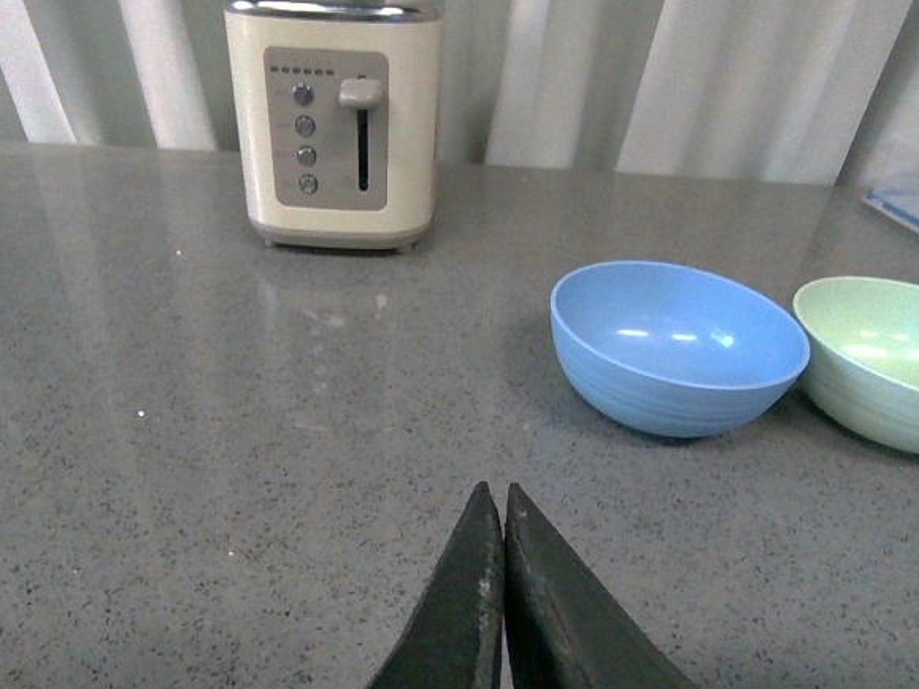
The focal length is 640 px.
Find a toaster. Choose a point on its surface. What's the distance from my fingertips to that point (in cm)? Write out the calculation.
Where the fingertips would meet: pixel (485, 506), depth ≈ 10.2 cm
Toaster: pixel (334, 116), depth ≈ 44.8 cm
Forward = object depth − fingertip depth = 44.8 − 10.2 = 34.6 cm
Right of the fingertips ≈ -7.7 cm
Down from the fingertips ≈ -20.3 cm
Straight-line distance = √(forward² + right² + down²) = √(34.6² + (-7.7)² + (-20.3)²) = 40.8 cm
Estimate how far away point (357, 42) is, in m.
0.422
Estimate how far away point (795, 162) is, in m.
0.747
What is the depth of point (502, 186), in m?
0.705
